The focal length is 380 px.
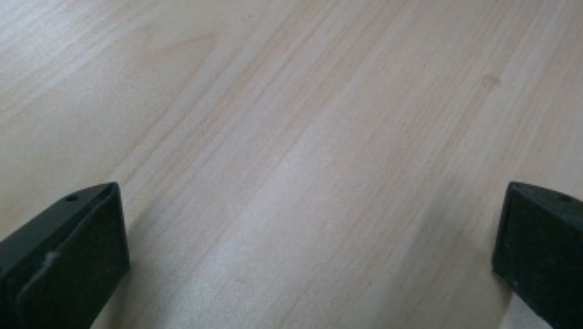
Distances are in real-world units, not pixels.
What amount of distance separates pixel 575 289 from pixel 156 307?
0.276ft

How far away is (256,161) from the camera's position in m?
0.109

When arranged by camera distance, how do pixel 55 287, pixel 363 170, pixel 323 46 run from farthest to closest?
pixel 323 46 → pixel 363 170 → pixel 55 287

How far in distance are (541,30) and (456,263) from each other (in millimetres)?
97

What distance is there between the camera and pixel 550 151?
0.117 metres

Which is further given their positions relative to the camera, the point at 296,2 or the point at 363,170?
the point at 296,2

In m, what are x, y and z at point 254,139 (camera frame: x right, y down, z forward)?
(-0.011, -0.008, 0.113)

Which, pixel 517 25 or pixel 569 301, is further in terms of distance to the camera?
pixel 517 25

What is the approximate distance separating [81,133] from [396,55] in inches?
4.13

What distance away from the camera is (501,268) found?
9.6cm

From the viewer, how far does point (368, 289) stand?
9.4 cm

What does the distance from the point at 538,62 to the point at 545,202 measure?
0.272 feet

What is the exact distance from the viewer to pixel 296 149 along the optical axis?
112mm

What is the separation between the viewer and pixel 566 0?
0.490 ft

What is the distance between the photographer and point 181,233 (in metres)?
0.098

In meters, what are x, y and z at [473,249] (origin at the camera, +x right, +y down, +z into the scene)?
(0.047, 0.022, 0.101)

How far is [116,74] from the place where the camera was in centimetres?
12.2

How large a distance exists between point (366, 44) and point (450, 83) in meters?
0.031

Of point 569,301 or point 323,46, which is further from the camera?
point 323,46

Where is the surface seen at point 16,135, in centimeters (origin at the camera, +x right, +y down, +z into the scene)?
(-8.3, -0.9, 10.9)

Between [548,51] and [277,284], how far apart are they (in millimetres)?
123

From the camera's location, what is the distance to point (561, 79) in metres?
0.130

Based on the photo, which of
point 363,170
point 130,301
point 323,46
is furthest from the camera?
point 323,46
